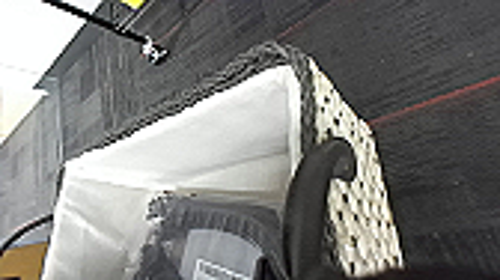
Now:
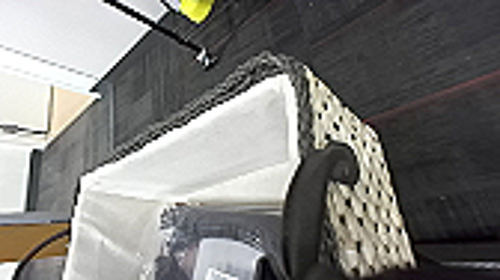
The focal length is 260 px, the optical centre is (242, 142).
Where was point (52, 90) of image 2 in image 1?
out of view
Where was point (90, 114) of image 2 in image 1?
[37, 114]
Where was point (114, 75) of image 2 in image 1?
[59, 70]
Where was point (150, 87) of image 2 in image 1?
[98, 84]
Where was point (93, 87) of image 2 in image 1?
[36, 84]
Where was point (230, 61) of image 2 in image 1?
[183, 54]
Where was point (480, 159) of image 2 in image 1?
[485, 189]
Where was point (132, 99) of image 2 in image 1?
[80, 98]
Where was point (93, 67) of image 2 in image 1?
[30, 60]
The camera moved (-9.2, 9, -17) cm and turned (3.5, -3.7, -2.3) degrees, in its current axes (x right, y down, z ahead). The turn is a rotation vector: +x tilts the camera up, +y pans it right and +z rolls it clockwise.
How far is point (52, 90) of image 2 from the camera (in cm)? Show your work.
Same point in image 1: out of view, so can't triangulate
Estimated depth ~ 293.6 cm
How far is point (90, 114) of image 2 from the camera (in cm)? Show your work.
Same point in image 1: (37, 114)
Lens distortion: small
With the camera's turn undone = (37, 114) rotated by (-3.5, 3.7, 2.3) degrees = (65, 123)
Shift in x = 65 - 90 = -25 px
Pixels from centre = 65 - 242 = -177 px
Depth = (focal length * move right - pixels from centre * move ahead) / shift = (260 * (-9.2) - (-177) * (-17)) / (-25) = (-2392 - 3009) / (-25) = -5401 / (-25) = 216.0 cm
